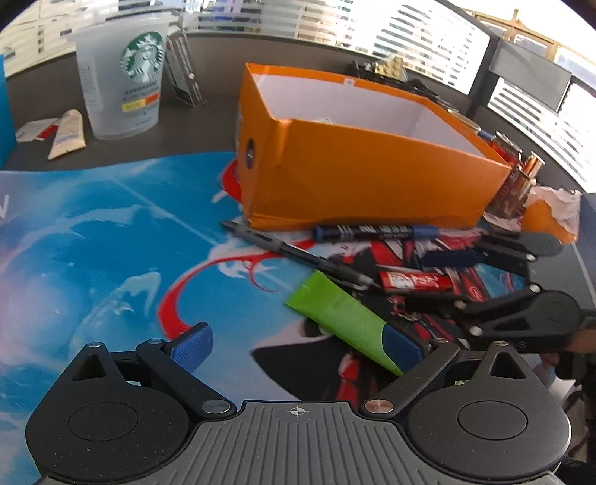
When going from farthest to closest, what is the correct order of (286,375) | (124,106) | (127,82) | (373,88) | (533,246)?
1. (373,88)
2. (124,106)
3. (127,82)
4. (533,246)
5. (286,375)

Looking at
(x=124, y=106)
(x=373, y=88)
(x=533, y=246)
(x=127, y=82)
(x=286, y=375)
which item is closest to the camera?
(x=286, y=375)

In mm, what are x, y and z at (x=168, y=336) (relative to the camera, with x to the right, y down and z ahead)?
(-84, 51, 159)

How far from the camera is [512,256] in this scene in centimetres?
18.3

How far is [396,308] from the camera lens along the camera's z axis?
21.0 cm

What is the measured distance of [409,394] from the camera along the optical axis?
2.56 inches

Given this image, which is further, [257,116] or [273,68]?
[273,68]

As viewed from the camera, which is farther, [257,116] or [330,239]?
[330,239]

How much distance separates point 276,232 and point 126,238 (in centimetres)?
13.0

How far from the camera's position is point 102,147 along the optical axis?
28.4 cm

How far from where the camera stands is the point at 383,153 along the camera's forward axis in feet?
0.635

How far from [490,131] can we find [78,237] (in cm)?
85.3

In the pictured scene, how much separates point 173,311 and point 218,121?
0.316 meters

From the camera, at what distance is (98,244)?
18.9 cm

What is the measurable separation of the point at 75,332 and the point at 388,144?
26.4 cm

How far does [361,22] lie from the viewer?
15.55 inches

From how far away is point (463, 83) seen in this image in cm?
52.9

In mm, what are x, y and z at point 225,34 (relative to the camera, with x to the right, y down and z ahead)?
(-132, -399, 367)

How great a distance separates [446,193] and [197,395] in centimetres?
26.7

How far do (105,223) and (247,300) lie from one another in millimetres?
152

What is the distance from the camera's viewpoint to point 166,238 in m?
0.210

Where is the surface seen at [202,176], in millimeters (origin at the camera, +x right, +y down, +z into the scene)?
(-101, -85, 272)

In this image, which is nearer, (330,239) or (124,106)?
(330,239)
